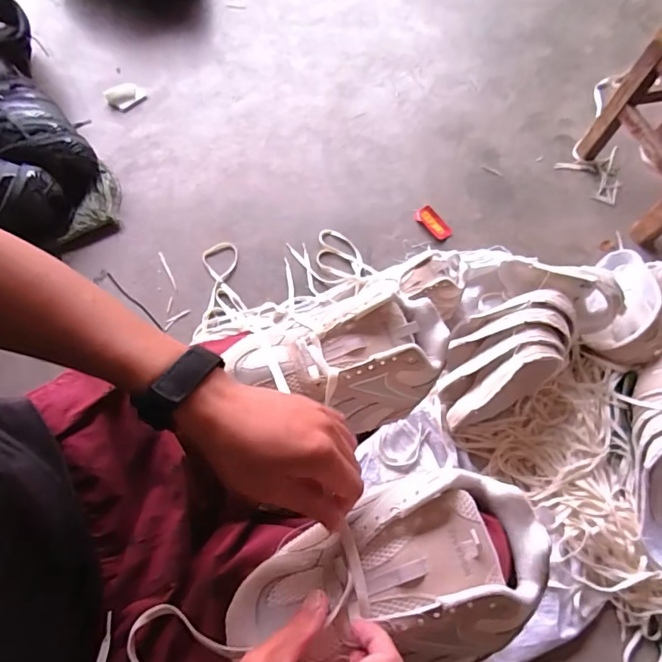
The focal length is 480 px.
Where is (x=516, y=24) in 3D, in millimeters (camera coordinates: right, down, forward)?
(510, -841, 1313)

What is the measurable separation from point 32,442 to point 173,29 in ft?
4.11

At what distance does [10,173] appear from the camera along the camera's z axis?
3.008ft

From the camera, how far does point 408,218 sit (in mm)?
1097

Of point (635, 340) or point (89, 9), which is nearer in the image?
point (635, 340)

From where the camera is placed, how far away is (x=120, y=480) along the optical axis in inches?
16.46

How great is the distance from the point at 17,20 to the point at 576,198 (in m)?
1.32

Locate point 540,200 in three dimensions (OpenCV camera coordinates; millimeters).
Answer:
(502, -313, 1146)

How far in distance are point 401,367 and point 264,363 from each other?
5.08 inches

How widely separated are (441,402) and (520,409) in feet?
0.52

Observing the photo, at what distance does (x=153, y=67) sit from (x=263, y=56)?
27.9cm

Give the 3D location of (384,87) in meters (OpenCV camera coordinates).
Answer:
(0.140, -0.640, 1.257)

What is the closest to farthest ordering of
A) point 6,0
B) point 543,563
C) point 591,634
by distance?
point 543,563, point 591,634, point 6,0

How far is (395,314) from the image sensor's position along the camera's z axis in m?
0.48

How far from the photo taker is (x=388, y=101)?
1250 mm

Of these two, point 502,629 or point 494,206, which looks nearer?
point 502,629

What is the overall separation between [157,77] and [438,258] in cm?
83.4

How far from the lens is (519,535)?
1.226ft

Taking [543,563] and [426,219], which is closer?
[543,563]

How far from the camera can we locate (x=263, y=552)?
400mm

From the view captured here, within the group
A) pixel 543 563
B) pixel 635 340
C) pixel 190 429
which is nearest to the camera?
pixel 190 429

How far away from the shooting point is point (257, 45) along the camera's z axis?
1222 millimetres

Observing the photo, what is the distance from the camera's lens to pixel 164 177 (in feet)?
3.55
